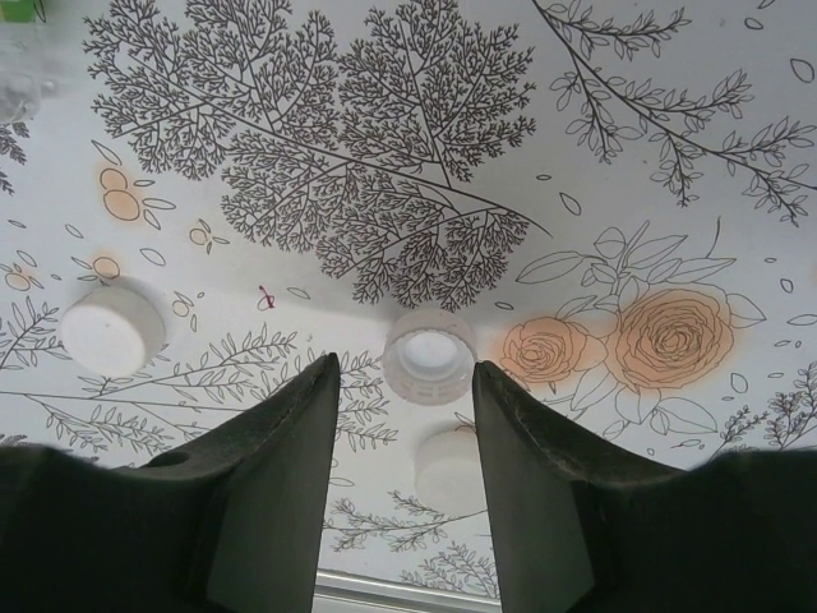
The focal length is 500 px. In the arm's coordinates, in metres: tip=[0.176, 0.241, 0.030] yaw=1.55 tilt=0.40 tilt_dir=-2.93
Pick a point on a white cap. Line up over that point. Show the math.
White cap: pixel (430, 355)
Spot straight below the gripper: (407, 354)
Gap right in the picture ≈ 0.007 m
Gap up in the picture ≈ 0.000 m
Picture right, in the arm's axes = (cos(yaw), sin(yaw)) = (cos(1.55), sin(1.55)) = (0.021, 1.000)
Picture up, in the arm's axes = (-sin(yaw), cos(yaw)) = (-1.000, 0.021)
Move = gap right * picture right + gap up * picture up = 0.007 * (0.021, 1.000) + 0.000 * (-1.000, 0.021) = (0.000, 0.007) m
Target = tip + move = (0.176, 0.241) + (0.000, 0.007) = (0.176, 0.248) m
Length of the move = sqrt(0.000^2 + 0.007^2) = 0.007 m
Lined up before the move (within 0.02 m)? 0.007 < 0.02, so yes
